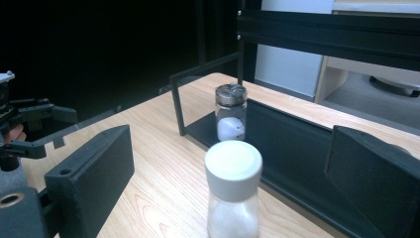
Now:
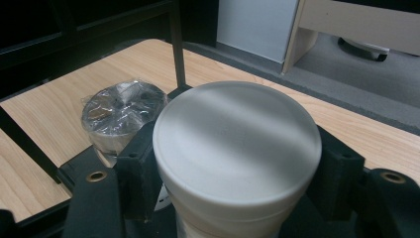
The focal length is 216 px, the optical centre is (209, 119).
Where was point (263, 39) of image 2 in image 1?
[296, 76]
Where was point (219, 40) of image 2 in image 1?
[257, 78]
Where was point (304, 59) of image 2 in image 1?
[335, 94]
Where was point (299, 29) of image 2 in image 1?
[328, 68]
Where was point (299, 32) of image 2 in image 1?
[328, 71]
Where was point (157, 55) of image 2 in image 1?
[220, 81]
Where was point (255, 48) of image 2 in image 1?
[288, 84]
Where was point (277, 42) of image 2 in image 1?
[308, 79]
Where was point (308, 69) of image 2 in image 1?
[339, 103]
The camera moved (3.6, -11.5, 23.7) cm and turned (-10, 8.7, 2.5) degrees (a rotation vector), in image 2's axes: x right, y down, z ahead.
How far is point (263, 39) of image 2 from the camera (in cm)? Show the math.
Match in image 1: (296, 76)
Lens distortion: small
Corrected for the turn = (296, 76) rotated by (10, -8.7, -2.5) degrees = (260, 35)
Disparity in y = 35 − 39 = -4 px, too small to triangulate
Depth by eye ≈ 154.6 cm
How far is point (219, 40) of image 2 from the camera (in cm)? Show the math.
Match in image 1: (257, 78)
Lens distortion: small
Corrected for the turn = (257, 78) rotated by (10, -8.7, -2.5) degrees = (222, 37)
Disparity in x = 222 − 219 = 3 px, too small to triangulate
Depth by eye ≈ 179.0 cm
